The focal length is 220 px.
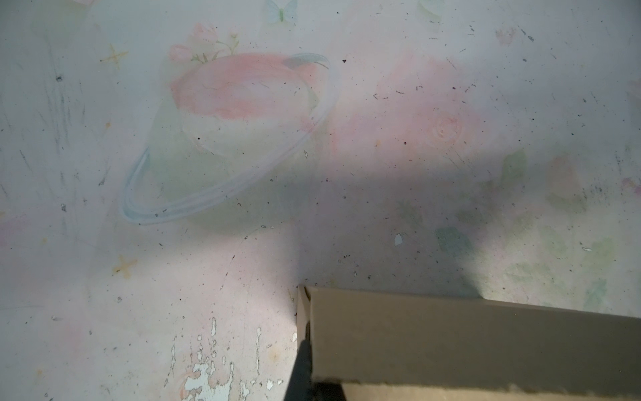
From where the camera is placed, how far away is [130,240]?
0.769ft

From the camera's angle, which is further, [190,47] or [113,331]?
[190,47]

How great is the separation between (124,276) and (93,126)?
0.157 metres

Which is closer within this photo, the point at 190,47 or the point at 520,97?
the point at 190,47

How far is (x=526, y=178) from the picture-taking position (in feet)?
0.896

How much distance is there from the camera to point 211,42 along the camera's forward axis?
266mm

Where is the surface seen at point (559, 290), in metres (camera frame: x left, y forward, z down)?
(-0.287, 0.259, 0.076)

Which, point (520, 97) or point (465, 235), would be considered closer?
point (465, 235)

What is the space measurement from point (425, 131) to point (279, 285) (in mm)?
240

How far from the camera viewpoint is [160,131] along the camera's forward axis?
0.250 meters

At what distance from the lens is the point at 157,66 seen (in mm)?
258

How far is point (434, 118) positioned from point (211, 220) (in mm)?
284

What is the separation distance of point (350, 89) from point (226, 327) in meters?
0.285

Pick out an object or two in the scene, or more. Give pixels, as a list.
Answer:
- box panel [450,340]

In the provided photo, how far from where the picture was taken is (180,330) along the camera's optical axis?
0.747 feet

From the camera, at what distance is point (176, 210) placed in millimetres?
241

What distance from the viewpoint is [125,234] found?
23.5cm

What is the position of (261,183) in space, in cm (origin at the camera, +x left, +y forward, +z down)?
(5.6, 25.0, -3.6)
